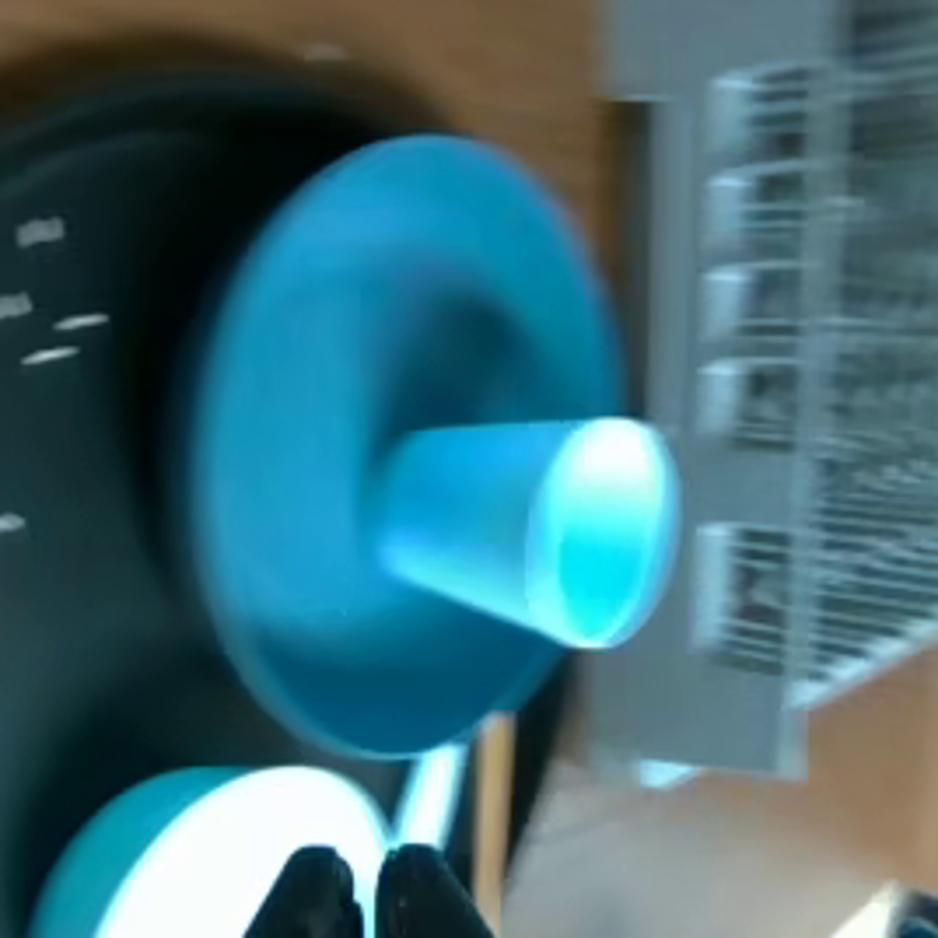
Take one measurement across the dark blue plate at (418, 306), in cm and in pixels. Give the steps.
Actual size ~ 19.9 cm
Edges: (323, 741), (466, 142)
Size in pixels = sqrt((466 - 323)**2 + (741 - 142)**2) = 616 px
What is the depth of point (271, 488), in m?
0.384
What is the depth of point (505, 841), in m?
0.483
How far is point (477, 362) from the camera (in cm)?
44.0
